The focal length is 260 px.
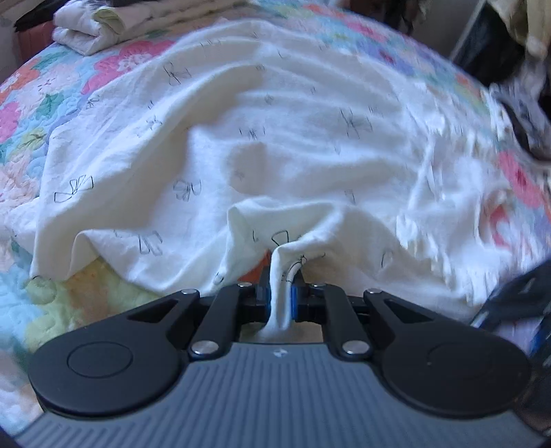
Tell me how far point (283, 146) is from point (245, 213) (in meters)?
0.101

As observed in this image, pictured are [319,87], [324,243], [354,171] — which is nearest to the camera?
[324,243]

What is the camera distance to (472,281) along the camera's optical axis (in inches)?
7.84

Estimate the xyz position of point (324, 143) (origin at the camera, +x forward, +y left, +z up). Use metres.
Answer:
(0.258, -0.048, 0.078)

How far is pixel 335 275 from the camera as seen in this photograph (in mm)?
165

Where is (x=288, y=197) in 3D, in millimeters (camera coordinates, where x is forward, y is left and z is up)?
(217, -8, 18)

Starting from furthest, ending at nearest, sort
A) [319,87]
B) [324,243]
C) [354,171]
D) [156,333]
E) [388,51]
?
1. [388,51]
2. [319,87]
3. [354,171]
4. [324,243]
5. [156,333]

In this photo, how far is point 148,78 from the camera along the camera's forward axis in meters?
0.264

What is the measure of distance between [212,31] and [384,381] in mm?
462

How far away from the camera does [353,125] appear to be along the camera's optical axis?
0.917ft

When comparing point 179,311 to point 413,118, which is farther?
point 413,118

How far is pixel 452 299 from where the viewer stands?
0.610 ft

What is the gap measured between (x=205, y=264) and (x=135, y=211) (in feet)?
0.252

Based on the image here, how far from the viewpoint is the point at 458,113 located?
1.233ft

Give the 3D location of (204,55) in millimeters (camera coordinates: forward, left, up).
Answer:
(298, 105, 228)

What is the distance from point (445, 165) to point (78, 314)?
420 mm

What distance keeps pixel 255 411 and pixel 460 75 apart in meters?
1.097

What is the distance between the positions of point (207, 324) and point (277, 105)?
0.263 m

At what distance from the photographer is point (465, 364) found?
4.4 cm

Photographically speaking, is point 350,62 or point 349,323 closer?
point 349,323

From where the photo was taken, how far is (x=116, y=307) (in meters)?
0.148

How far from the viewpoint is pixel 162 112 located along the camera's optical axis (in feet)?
0.752

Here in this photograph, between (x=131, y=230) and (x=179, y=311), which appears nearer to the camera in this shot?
(x=179, y=311)
